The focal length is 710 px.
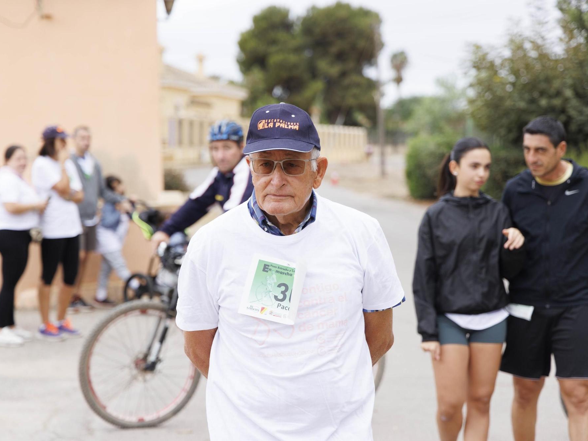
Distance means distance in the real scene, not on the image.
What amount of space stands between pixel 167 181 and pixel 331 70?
48.3 meters

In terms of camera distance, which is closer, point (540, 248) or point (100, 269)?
point (540, 248)

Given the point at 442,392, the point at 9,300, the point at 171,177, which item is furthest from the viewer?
the point at 171,177

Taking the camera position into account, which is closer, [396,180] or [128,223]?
[128,223]

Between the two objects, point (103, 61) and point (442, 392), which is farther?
point (103, 61)

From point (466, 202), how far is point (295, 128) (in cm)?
186

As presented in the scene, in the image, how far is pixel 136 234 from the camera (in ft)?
28.1

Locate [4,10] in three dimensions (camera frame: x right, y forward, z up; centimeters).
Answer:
(-338, 820, 246)

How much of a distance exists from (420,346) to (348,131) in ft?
151

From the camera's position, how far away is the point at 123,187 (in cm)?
853

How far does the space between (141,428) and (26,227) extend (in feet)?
8.71

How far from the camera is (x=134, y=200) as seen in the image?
751 cm

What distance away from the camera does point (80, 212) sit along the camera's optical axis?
25.7 feet

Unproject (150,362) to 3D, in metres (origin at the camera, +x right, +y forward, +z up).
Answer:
(-0.95, 4.67, -0.94)

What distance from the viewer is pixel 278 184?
230cm

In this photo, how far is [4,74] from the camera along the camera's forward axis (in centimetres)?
822

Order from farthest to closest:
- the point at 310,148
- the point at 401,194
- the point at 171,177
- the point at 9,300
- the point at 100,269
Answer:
the point at 401,194 > the point at 171,177 > the point at 100,269 > the point at 9,300 > the point at 310,148

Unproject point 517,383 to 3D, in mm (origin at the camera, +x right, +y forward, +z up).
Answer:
(1249, 3981, -910)

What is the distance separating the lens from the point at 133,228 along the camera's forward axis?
28.0 ft

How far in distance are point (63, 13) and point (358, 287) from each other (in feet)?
23.5

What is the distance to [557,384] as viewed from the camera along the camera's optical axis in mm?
5770

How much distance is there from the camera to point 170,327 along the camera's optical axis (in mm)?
4707

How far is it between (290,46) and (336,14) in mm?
5306
